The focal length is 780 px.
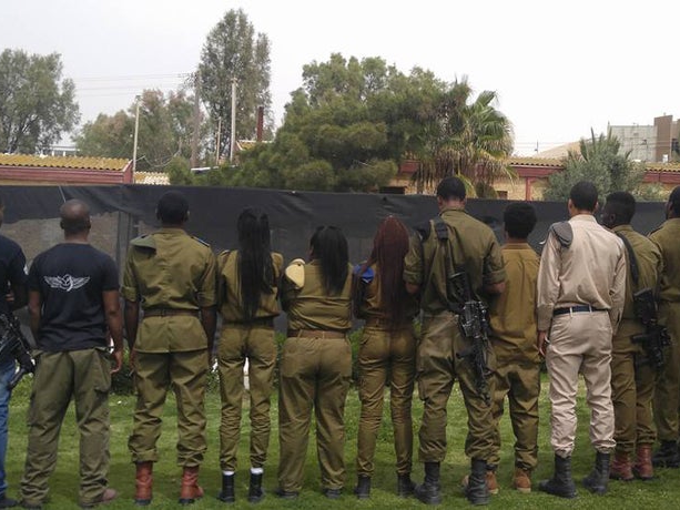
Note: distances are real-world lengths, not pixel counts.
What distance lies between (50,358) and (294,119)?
55.2 ft

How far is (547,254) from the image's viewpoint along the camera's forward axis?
5370 mm

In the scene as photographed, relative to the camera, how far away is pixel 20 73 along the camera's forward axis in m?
55.3

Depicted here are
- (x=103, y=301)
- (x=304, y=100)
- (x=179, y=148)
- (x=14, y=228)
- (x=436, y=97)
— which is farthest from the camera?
(x=179, y=148)

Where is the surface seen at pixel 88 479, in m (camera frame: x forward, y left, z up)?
(4.96, 1.58, -1.41)

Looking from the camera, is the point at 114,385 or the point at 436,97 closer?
the point at 114,385

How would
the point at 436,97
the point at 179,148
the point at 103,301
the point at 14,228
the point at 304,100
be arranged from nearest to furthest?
the point at 103,301 → the point at 14,228 → the point at 436,97 → the point at 304,100 → the point at 179,148

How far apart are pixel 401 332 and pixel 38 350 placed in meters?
2.33

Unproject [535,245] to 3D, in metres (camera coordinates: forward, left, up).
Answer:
(9.81, -2.45, 0.12)

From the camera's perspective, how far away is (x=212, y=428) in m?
7.05

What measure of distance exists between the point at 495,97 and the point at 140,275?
1714cm

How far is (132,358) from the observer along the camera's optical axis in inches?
208

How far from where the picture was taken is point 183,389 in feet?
16.6

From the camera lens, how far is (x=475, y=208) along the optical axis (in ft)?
31.0

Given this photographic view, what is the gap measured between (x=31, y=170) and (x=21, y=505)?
19.8 metres

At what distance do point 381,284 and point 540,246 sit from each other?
5.10 metres

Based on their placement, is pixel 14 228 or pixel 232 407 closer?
pixel 232 407

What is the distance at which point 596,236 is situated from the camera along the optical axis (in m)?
5.41

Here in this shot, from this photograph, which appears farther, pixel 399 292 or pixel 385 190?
pixel 385 190

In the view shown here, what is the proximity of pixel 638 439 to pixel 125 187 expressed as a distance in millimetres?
5355

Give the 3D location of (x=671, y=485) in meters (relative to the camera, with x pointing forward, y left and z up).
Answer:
(5.62, -2.39, -1.66)

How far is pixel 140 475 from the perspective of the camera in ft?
16.6

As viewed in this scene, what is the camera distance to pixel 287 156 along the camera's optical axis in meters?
20.2
